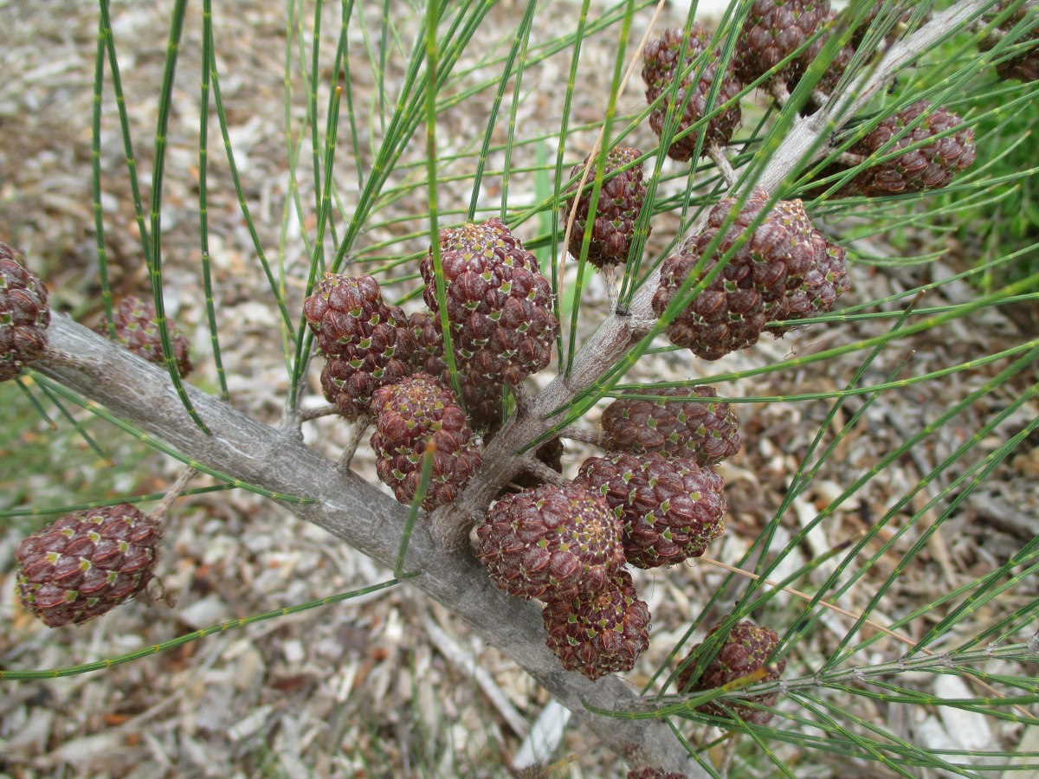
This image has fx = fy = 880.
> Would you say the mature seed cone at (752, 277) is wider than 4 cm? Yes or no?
No.
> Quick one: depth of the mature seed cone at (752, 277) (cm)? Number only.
12.5
